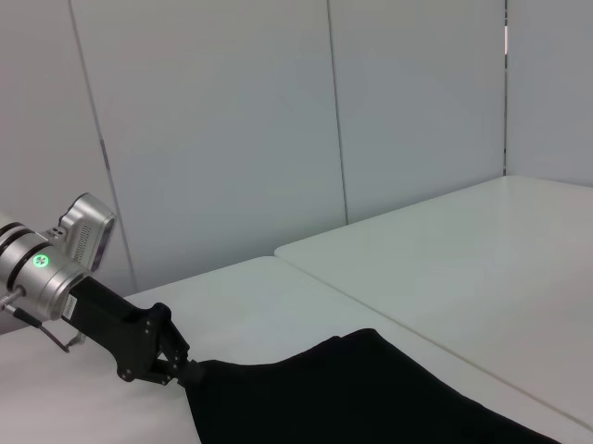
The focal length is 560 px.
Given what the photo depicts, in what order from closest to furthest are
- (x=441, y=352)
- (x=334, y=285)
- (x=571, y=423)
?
(x=571, y=423), (x=441, y=352), (x=334, y=285)

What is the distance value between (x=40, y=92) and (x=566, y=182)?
939 mm

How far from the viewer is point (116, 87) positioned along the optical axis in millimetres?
814

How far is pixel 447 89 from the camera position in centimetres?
107.9

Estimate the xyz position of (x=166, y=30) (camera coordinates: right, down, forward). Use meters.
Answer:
(-0.197, -0.279, 0.822)

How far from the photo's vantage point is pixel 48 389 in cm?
62.1

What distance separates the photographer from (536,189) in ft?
3.613

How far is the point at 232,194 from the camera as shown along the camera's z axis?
94.5cm

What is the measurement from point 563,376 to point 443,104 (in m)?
0.668

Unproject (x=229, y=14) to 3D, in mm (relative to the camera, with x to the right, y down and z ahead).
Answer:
(-110, -316, 854)

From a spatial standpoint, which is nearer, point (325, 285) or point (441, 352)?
point (441, 352)

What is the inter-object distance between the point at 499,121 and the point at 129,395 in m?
0.907

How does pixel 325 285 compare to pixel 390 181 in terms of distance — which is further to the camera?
pixel 390 181

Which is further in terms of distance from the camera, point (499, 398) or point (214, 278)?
point (214, 278)

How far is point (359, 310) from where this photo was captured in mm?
708

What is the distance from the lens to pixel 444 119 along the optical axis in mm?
1098

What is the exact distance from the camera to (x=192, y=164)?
0.898m

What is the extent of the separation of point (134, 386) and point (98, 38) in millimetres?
478

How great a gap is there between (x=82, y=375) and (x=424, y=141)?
2.435ft

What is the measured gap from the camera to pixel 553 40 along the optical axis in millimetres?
1031

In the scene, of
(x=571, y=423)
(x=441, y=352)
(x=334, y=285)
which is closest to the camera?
(x=571, y=423)

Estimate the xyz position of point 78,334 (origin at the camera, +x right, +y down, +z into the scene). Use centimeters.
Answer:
(-28.8, 14.4, 72.9)

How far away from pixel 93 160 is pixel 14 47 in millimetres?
178
